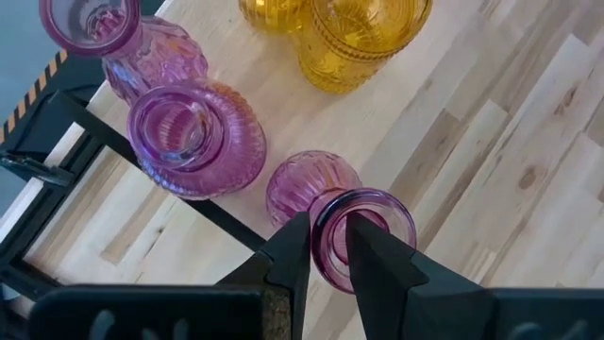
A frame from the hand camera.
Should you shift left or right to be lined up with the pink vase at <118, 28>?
left

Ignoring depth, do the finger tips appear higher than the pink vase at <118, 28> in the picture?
no

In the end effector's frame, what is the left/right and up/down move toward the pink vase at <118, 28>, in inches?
3.5 in to the left, 2.7 in up

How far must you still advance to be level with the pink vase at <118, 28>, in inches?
1.8 in

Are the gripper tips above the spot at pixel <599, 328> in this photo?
yes

